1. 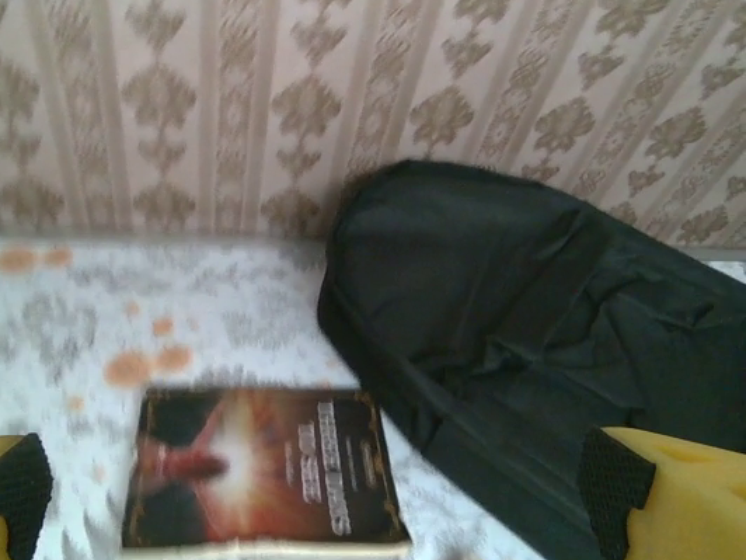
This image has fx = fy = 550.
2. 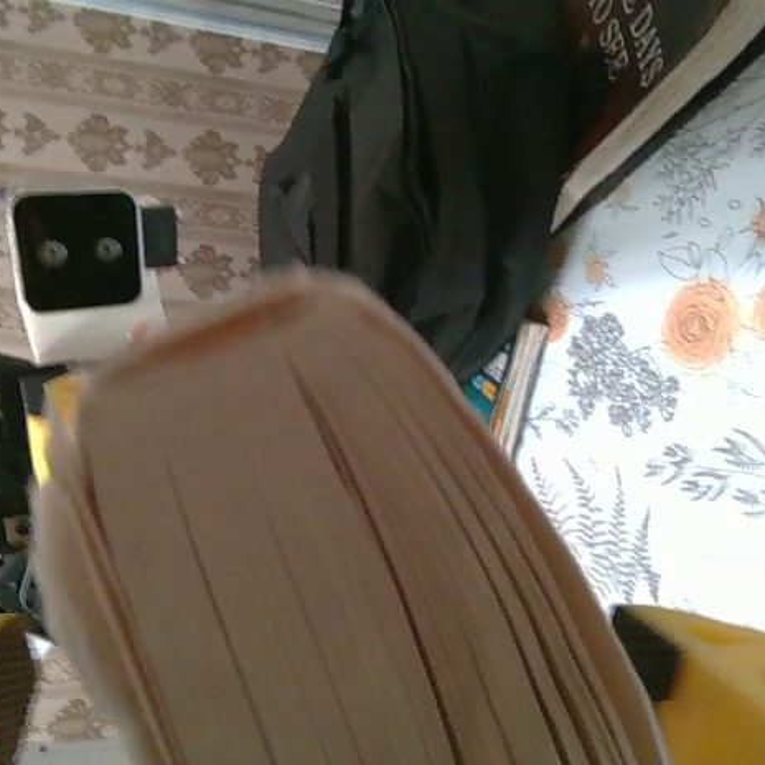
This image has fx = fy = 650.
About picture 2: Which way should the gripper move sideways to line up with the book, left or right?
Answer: right
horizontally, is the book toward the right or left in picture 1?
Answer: left
